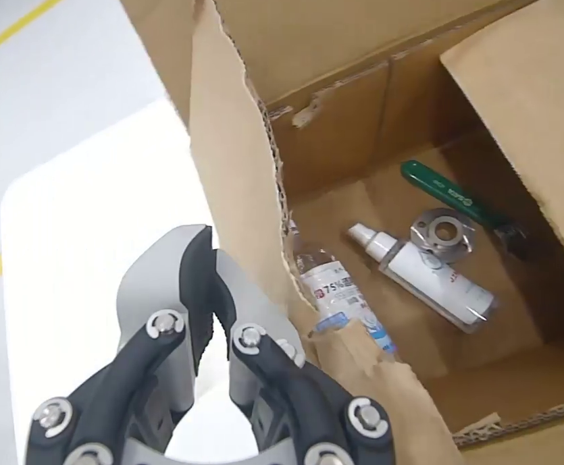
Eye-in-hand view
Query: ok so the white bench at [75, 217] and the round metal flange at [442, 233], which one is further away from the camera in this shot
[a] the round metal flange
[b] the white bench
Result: b
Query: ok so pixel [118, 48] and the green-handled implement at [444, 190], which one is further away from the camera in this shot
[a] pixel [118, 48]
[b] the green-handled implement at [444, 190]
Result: a
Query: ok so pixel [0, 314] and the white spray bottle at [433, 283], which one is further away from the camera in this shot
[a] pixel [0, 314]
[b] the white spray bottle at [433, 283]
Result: a
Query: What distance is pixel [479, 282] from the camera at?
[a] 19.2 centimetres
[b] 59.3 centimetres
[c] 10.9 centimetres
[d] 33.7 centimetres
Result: d
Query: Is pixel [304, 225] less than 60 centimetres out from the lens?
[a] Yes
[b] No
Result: a
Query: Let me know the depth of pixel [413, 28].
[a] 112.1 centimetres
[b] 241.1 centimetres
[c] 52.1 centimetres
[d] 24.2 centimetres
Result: d
